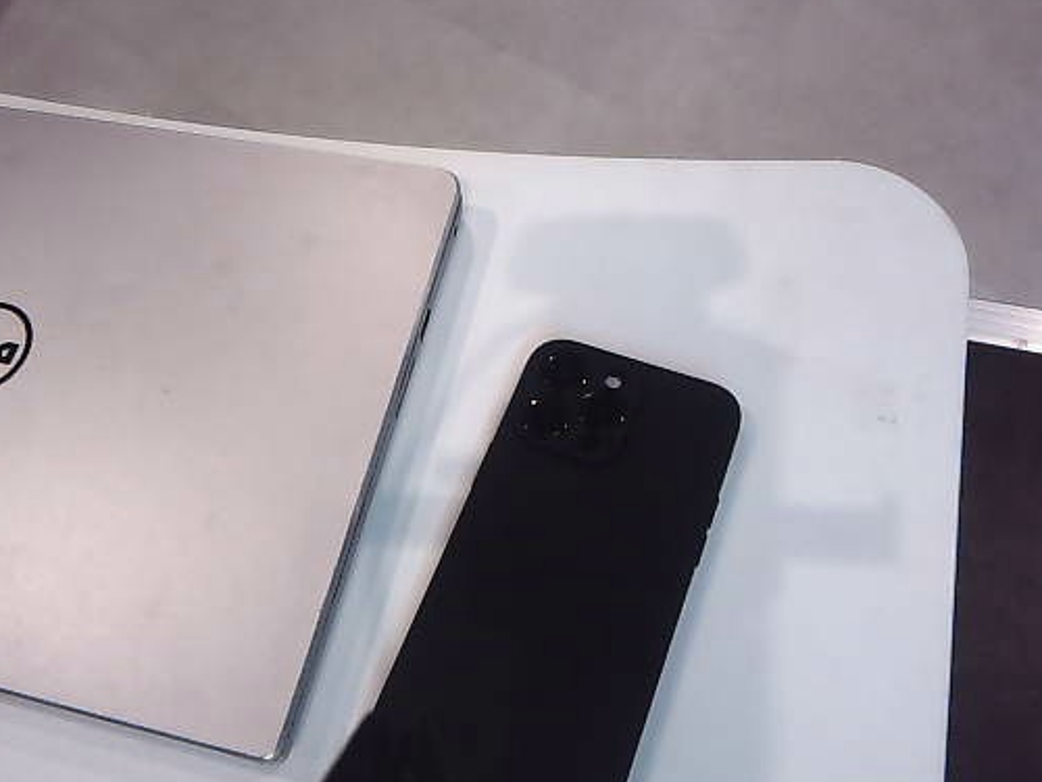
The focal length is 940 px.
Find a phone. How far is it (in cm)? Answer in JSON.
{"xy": [592, 589], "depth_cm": 31.0}
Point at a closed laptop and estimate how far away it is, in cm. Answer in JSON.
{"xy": [101, 434], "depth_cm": 34.3}
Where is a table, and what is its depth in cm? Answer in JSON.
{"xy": [811, 328], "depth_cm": 35.8}
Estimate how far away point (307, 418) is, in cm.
33.8
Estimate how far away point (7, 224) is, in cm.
39.0
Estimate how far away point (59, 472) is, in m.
0.337
